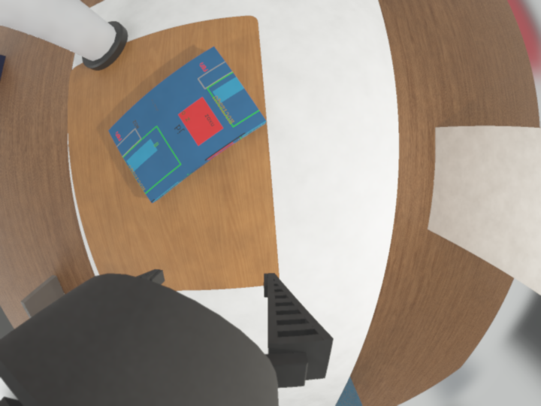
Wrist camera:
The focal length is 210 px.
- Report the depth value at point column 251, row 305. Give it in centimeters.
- I'd estimate 33.6 centimeters.
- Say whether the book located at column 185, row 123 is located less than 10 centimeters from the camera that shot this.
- No.
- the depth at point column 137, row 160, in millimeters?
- 242 millimeters, roughly.
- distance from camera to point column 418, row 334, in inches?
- About 57.5 inches.
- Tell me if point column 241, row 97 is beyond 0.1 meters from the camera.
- Yes.
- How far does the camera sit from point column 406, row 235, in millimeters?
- Point column 406, row 235 sits about 1131 millimeters away.
